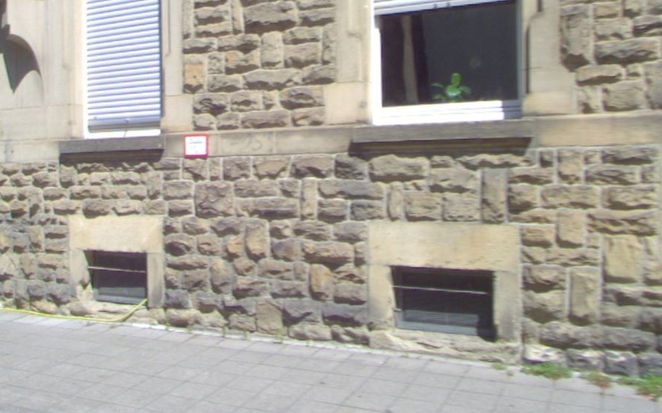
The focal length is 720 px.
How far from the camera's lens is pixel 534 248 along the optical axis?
5.72 m

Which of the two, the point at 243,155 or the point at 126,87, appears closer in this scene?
the point at 243,155

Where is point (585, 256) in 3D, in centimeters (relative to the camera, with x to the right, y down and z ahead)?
(178, 34, 561)

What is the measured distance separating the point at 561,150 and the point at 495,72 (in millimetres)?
7235

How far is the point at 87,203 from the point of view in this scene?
7123 mm

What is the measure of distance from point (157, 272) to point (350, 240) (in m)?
1.97

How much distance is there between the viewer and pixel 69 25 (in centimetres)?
722

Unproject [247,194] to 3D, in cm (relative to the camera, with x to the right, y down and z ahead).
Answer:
(-76, -10, 649)

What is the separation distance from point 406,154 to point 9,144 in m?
4.34

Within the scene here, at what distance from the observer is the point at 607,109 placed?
219 inches

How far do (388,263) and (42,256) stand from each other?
372 cm

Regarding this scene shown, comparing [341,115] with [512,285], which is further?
[341,115]

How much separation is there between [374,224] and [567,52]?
1.90 m

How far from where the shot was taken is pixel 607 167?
5.52 m

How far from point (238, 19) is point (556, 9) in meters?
2.62

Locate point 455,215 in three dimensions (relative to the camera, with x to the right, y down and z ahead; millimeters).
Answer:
(936, 66, 5873)

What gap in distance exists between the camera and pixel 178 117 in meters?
6.76

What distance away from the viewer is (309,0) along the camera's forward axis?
6275 mm

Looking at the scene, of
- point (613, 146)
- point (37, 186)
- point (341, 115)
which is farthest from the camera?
point (37, 186)

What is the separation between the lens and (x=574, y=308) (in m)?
5.66

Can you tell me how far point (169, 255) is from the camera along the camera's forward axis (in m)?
6.78

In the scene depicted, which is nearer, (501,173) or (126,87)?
(501,173)

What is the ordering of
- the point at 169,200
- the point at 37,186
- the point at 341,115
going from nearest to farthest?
the point at 341,115
the point at 169,200
the point at 37,186
